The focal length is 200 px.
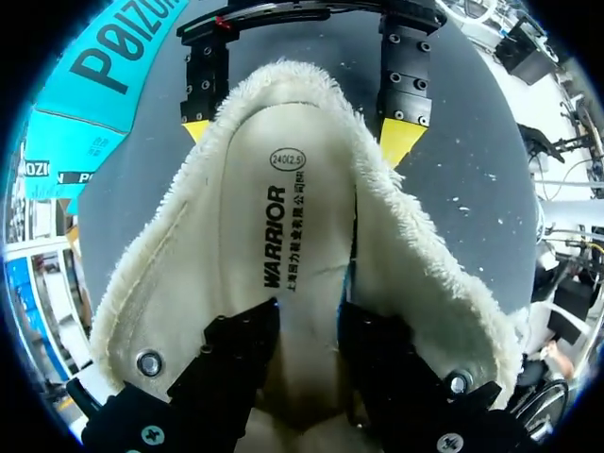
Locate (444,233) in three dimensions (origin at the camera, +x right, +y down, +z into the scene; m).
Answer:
(0.084, 0.001, 0.102)

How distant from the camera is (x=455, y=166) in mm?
98

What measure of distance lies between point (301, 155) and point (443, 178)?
0.087 meters

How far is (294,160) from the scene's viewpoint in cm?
9.6

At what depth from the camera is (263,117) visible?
3.58 inches

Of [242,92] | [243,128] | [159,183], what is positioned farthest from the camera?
[159,183]

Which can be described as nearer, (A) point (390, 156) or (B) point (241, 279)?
(A) point (390, 156)

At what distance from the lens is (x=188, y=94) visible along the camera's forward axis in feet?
0.235

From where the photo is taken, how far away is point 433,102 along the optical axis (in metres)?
0.096

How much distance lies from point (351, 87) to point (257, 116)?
66mm

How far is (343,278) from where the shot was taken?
0.326 feet

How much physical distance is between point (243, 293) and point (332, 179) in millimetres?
77

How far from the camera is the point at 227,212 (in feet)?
0.325

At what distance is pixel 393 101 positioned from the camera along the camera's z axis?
64mm

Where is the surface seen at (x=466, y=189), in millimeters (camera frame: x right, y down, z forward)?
(104, -28, 98)

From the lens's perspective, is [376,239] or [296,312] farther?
[296,312]

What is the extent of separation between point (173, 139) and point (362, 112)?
0.473 ft

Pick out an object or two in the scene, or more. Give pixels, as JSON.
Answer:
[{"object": "insole", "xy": [282, 255]}]
